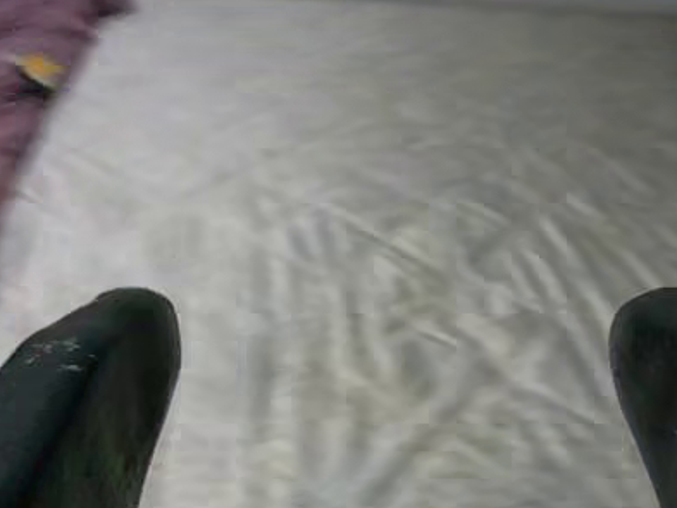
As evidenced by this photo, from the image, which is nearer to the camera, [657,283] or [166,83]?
[657,283]

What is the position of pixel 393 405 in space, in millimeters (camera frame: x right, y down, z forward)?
(42, 115, 524)

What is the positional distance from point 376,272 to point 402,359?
0.11 metres

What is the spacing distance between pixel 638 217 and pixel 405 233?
27.3cm

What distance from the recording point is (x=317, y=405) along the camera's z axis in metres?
0.52

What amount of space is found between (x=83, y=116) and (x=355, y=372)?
20.00 inches

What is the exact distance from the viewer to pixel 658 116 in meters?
1.00

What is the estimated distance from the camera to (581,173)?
0.84m

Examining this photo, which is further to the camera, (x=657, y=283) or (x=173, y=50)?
(x=173, y=50)

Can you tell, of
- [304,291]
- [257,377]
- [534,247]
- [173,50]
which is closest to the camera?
[257,377]

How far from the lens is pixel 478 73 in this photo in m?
1.07

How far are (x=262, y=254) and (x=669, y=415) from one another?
1.926ft

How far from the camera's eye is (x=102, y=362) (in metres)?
0.07

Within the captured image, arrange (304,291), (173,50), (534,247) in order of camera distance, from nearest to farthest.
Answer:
1. (304,291)
2. (534,247)
3. (173,50)

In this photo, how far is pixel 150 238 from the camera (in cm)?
66.8

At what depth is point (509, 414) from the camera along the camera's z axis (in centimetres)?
52.7

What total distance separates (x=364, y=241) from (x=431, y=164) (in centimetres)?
18.6

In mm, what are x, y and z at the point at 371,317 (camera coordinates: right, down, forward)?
(28, 55, 602)

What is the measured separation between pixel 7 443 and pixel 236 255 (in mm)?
598

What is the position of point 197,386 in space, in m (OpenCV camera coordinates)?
(-0.106, 0.100, 0.526)

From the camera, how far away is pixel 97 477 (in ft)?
0.24

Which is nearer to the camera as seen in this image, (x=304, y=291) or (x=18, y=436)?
(x=18, y=436)

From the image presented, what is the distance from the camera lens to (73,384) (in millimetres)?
70
